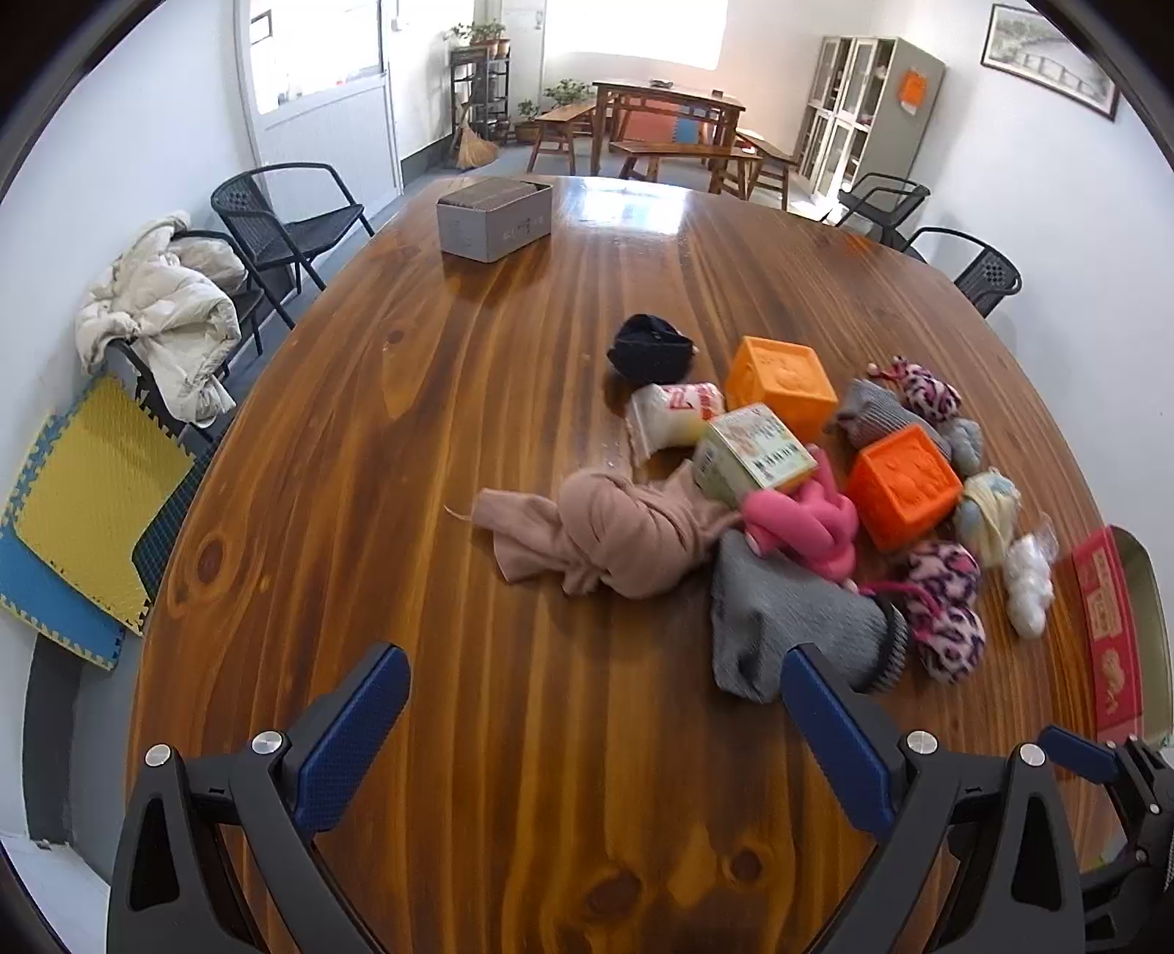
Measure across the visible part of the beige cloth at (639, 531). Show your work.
Physical size ≈ 12.4 cm
Edge pixels: (494, 543), (734, 524)
Apparent size = √((734 - 494)² + (543 - 524)²) = 241 px
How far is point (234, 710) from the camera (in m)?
0.17
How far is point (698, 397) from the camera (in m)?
0.26
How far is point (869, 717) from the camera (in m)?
0.07
